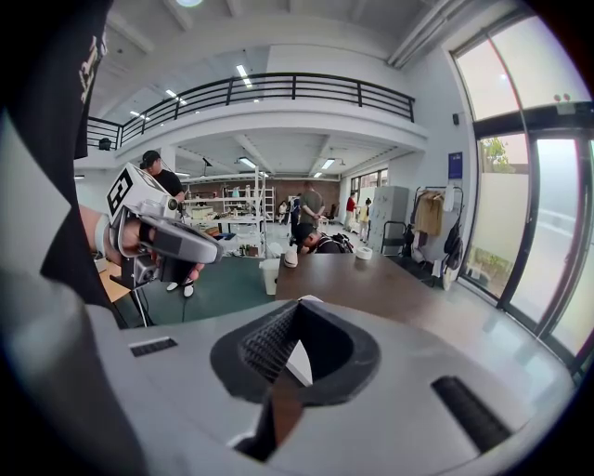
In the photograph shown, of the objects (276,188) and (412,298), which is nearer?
(412,298)

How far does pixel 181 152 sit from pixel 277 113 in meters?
3.14

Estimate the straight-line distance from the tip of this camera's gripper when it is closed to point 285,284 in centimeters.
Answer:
58.5

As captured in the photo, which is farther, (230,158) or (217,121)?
(230,158)

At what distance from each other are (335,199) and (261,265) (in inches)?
191.60

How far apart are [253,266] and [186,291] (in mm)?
1191

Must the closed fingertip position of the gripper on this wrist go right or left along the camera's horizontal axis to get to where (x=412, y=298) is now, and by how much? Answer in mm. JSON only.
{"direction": "right", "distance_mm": 528}

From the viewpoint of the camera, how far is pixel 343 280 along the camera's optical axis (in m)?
0.69

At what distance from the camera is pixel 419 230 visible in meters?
2.10

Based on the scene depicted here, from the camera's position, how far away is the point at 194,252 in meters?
0.14

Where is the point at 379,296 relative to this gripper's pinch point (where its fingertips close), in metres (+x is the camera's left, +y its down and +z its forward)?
(-0.369, 0.229, 0.444)

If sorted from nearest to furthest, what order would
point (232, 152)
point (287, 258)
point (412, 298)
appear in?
point (412, 298), point (287, 258), point (232, 152)

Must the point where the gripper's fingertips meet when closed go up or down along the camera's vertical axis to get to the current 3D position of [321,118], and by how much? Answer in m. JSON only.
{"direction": "up", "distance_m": 2.035}

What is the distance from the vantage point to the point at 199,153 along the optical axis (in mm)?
3695

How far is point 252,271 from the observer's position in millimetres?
2303

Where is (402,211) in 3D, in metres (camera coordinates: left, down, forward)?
(-2.488, -0.525, 2.909)

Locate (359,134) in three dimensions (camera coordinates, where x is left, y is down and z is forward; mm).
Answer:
(-1106, -1796, 2124)

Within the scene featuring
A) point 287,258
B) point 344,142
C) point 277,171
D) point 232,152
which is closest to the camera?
point 287,258

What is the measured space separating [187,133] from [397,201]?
476.0cm

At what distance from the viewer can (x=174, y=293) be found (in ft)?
4.85

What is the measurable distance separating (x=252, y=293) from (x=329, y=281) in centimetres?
140.1

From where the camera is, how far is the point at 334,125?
204.9 cm

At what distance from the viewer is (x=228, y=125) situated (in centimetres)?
201.4

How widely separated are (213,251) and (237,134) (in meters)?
3.02

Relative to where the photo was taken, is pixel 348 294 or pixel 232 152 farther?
pixel 232 152

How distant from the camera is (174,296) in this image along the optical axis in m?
1.43

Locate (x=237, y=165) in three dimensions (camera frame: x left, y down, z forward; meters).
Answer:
(2.575, -2.822, 5.285)
